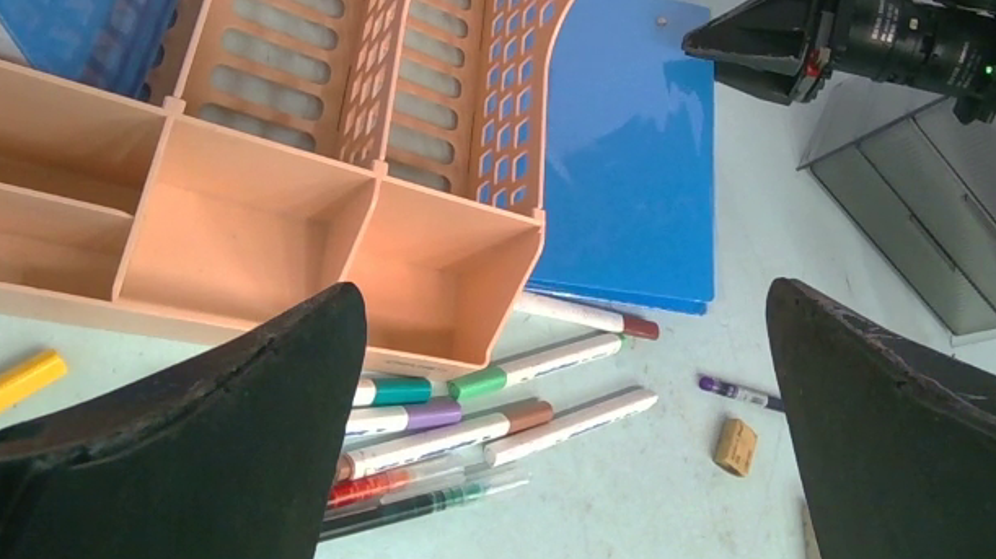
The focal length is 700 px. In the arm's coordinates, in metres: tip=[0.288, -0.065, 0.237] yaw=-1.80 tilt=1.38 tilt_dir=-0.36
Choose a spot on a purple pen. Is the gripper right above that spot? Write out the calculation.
Purple pen: at (711, 385)
Spot straight below the gripper: (288, 430)
Gap right in the picture ≈ 0.273 m
Gap up in the picture ≈ 0.050 m
Picture right, in the arm's axes = (cos(yaw), sin(yaw)) = (cos(-1.80), sin(-1.80)) = (-0.227, -0.974)
Picture up, in the arm's axes = (-sin(yaw), cos(yaw)) = (0.974, -0.227)
Move = gap right · picture right + gap up · picture up = 0.273 · (-0.227, -0.974) + 0.050 · (0.974, -0.227) = (-0.013, -0.277) m
Target = tip + move = (0.288, -0.065) + (-0.013, -0.277) = (0.275, -0.342) m
Distance to move = √((-0.013)² + (-0.277)²) = 0.277 m
Lined up (within 0.02 m)? 0.277 ≥ 0.02, so no
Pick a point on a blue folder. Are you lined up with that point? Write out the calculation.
Blue folder: at (630, 103)
Spot straight below the gripper: (288, 430)
Gap right in the picture ≈ 0.169 m
Gap up in the picture ≈ 0.213 m
Picture right, in the arm's axes = (cos(yaw), sin(yaw)) = (cos(-1.80), sin(-1.80)) = (-0.227, -0.974)
Picture up, in the arm's axes = (-sin(yaw), cos(yaw)) = (0.974, -0.227)
Move = gap right · picture right + gap up · picture up = 0.169 · (-0.227, -0.974) + 0.213 · (0.974, -0.227) = (0.169, -0.213) m
Target = tip + move = (0.288, -0.065) + (0.169, -0.213) = (0.457, -0.278) m
Distance to move = √(0.169² + (-0.213)²) = 0.272 m
Lined up (within 0.02 m)? 0.272 ≥ 0.02, so no
